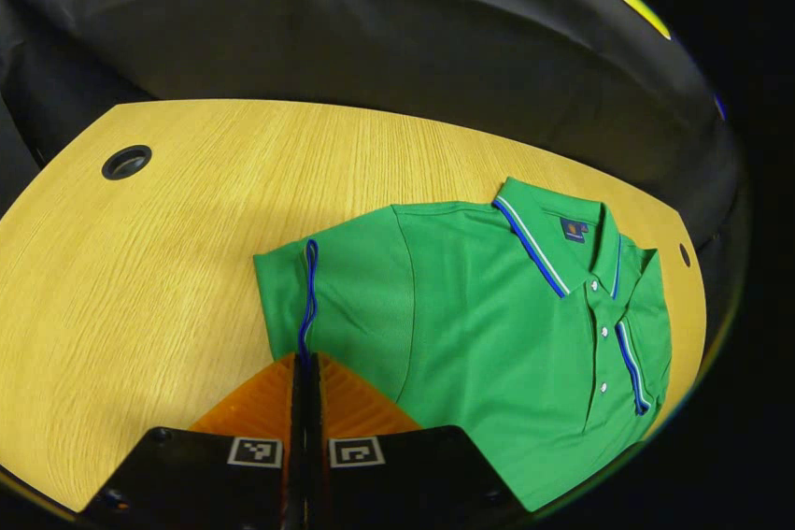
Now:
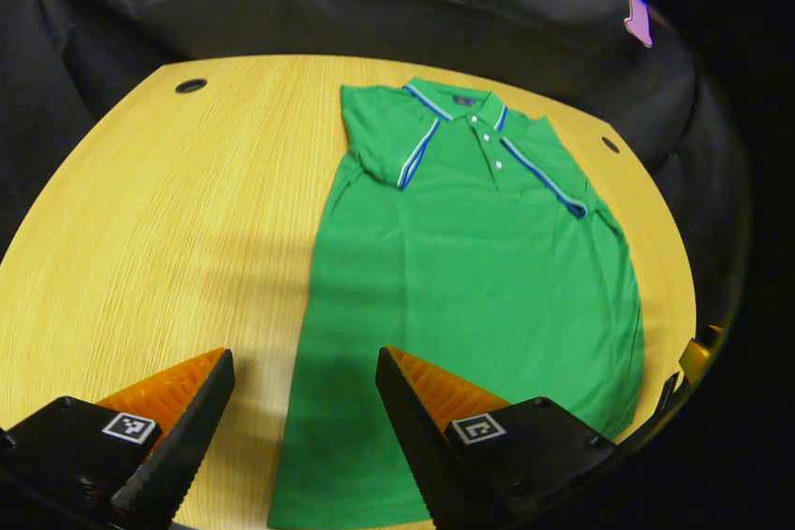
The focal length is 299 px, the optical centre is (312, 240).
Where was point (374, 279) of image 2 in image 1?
out of view
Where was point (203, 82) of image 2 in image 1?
[148, 152]
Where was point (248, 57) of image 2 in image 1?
[233, 99]
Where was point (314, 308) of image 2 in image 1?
out of view
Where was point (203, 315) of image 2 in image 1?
out of view
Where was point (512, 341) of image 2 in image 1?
out of view
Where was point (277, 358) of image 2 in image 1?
out of view
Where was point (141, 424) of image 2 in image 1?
on the gripper
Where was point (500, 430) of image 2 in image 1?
on the gripper
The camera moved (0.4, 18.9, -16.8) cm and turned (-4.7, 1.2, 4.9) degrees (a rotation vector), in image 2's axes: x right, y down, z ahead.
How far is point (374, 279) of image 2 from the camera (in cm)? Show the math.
Match in image 1: out of view, so can't triangulate
Depth by eye ≈ 20.4 cm
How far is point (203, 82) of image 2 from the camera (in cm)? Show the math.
Match in image 1: (148, 152)
Lens distortion: too large to triangulate
Depth by eye ≈ 40.4 cm
